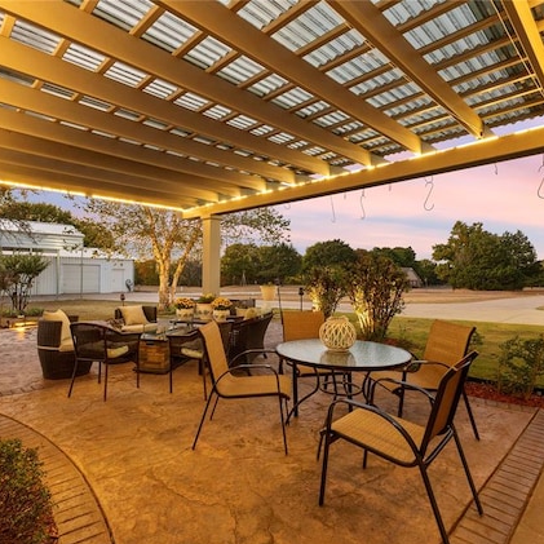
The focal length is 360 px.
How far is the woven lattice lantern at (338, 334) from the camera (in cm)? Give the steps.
Opposite edges: (319, 334), (357, 334)
Physical size ≈ 32.4 cm
Size in pixels = 357 − 319 = 38 px
Depth = focal length × physical size / size in pixels = 360 × 32.4 / 38 = 306.9 cm
